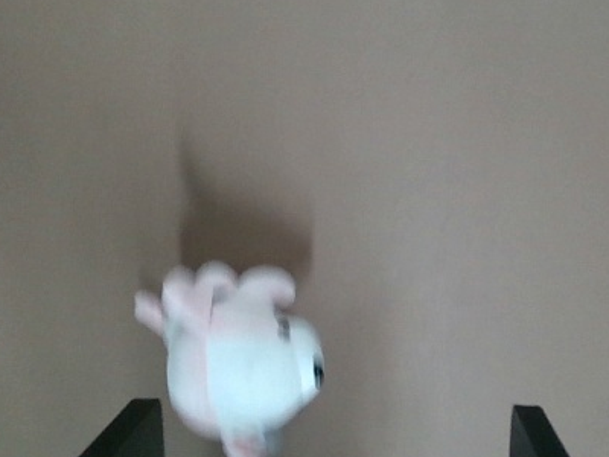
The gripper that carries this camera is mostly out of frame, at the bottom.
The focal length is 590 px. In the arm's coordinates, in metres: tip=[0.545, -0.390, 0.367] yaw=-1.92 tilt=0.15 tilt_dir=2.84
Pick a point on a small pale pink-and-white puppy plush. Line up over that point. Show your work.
Small pale pink-and-white puppy plush: pixel (242, 360)
Where the gripper would land: (359, 192)
Offset right in the picture ~ -0.082 m
Offset up in the picture ~ -0.093 m
Picture right, in the arm's axes = (cos(yaw), sin(yaw)) = (cos(-1.92), sin(-1.92)) = (-0.342, -0.940)
Picture up, in the arm's axes = (-sin(yaw), cos(yaw)) = (0.940, -0.342)
Move = offset right * picture right + offset up * picture up = -0.082 * (-0.342, -0.940) + (-0.093) * (0.940, -0.342) = (-0.059, 0.109) m
New position = tip + move = (0.545, -0.390) + (-0.059, 0.109) = (0.486, -0.281) m
Distance to move = sqrt((-0.059)**2 + 0.109**2) = 0.124 m
Lined up before moving (within 0.02 m)? 0.124 >= 0.02, so no
